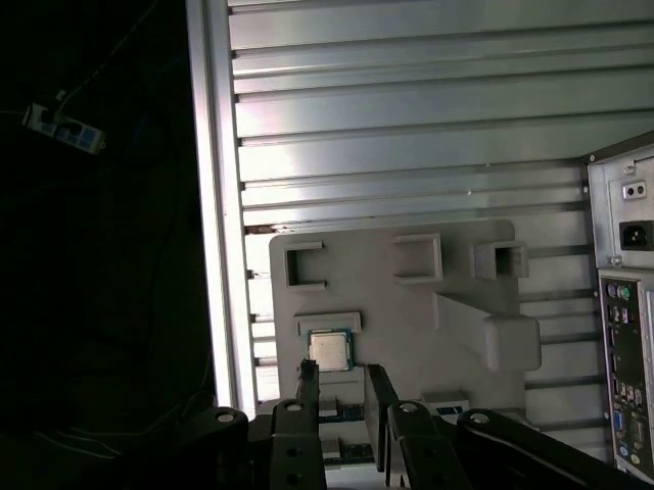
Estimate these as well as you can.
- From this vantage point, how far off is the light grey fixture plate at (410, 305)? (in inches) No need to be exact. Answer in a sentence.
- The depth of the light grey fixture plate at (410, 305) is 14 inches.
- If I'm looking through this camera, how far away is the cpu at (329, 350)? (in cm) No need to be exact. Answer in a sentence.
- The cpu at (329, 350) has a depth from the camera of 35 centimeters.
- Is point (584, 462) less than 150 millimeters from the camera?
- yes
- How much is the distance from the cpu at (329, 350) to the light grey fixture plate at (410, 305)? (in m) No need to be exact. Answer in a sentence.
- The estimated distance from the light grey fixture plate at (410, 305) to the cpu at (329, 350) is 0.08 meters.
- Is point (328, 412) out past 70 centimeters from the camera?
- no
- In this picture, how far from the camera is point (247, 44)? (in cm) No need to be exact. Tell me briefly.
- The distance between the lens and point (247, 44) is 36 centimeters.
